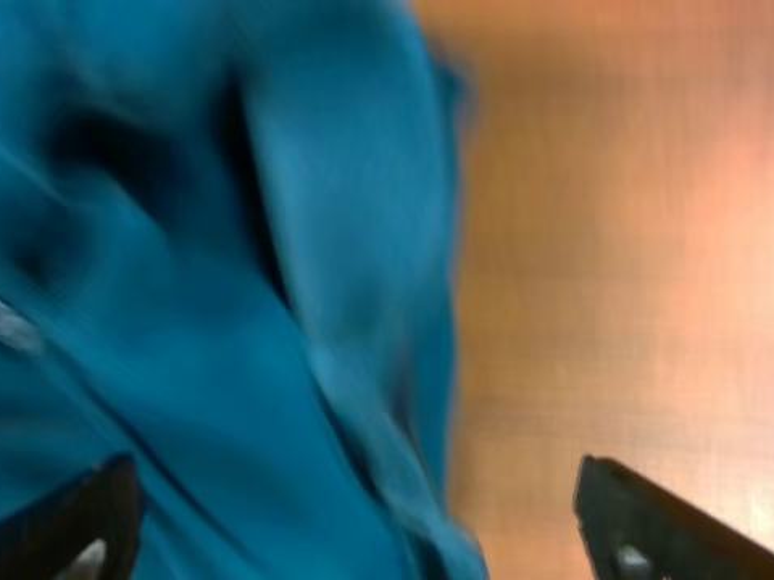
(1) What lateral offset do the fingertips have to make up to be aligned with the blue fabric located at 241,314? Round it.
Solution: The lateral shift required before the jaws line up with the blue fabric located at 241,314 is 0.05 m left.
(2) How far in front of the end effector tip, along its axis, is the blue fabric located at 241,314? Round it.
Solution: The remaining forward travel before the fingers are even with the blue fabric located at 241,314 is 0.10 m.
